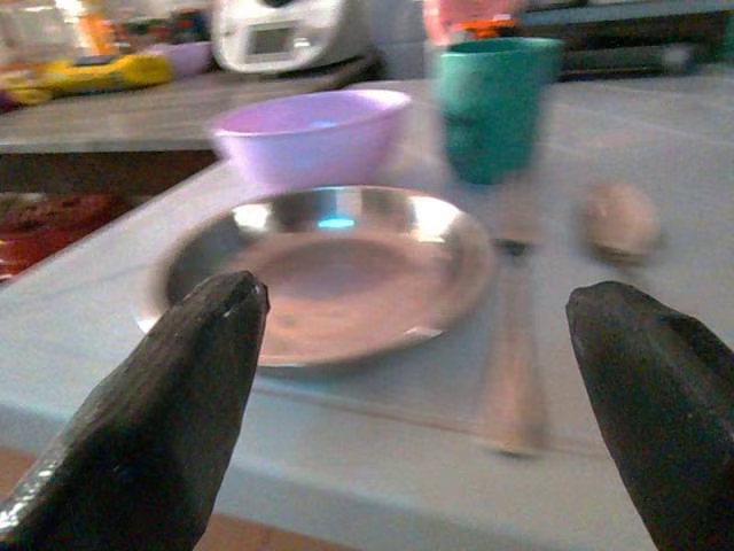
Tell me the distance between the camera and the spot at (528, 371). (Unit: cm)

17 centimeters

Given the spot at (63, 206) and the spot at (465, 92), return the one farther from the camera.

the spot at (63, 206)

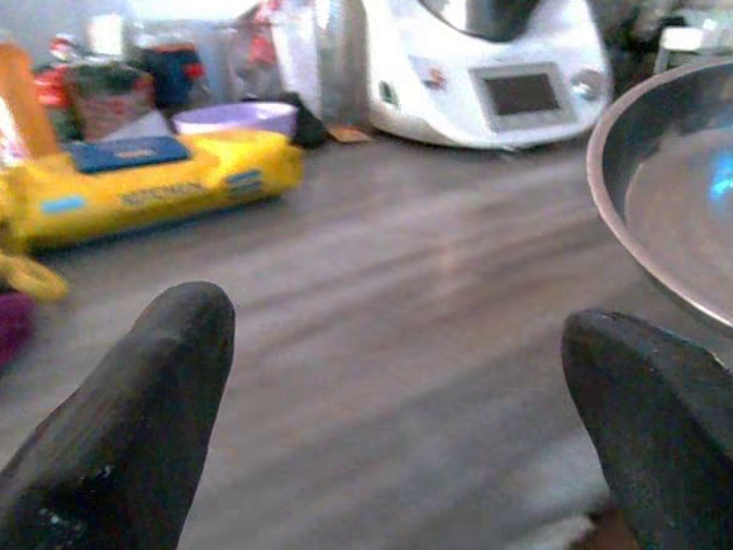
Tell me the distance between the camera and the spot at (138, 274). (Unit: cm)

35 centimeters

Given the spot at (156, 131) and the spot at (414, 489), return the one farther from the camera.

the spot at (156, 131)

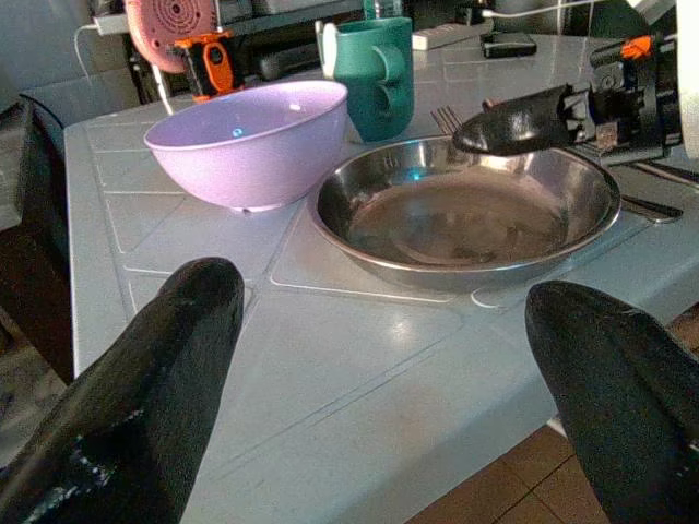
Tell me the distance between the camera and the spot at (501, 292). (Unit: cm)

20 centimeters

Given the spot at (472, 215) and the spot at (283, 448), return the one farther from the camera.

the spot at (472, 215)

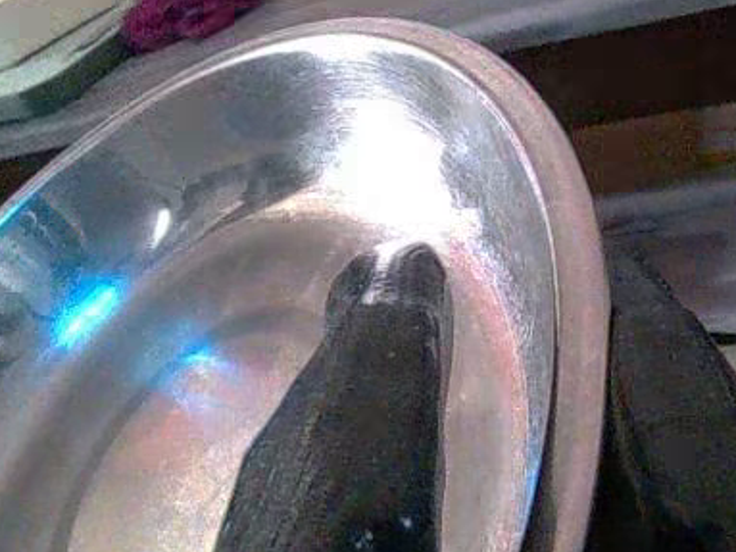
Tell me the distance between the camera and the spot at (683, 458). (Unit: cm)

6 centimeters

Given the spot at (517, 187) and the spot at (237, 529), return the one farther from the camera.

the spot at (517, 187)

